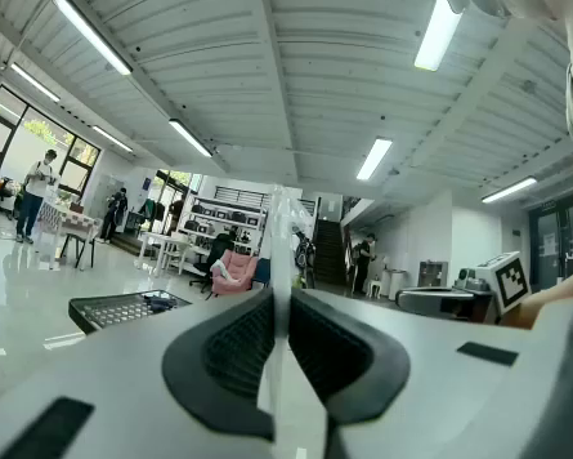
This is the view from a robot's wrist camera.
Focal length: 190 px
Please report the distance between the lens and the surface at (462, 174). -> around 2.77 metres
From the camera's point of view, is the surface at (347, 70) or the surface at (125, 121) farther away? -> the surface at (125, 121)
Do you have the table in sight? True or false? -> true
